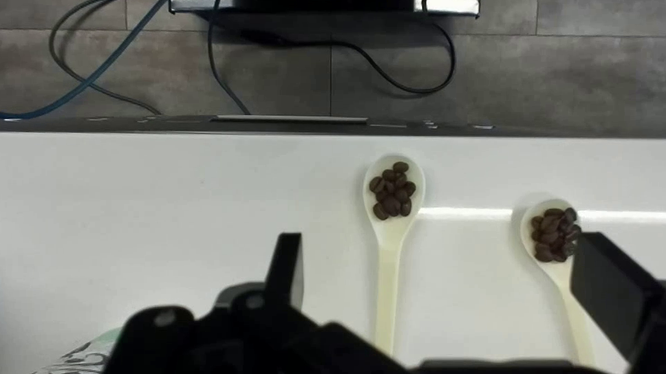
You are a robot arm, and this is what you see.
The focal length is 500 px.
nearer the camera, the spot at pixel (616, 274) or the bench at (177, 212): spot at pixel (616, 274)
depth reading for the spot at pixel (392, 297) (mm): 309
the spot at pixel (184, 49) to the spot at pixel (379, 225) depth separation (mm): 847
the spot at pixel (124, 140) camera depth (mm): 305
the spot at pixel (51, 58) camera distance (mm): 1171
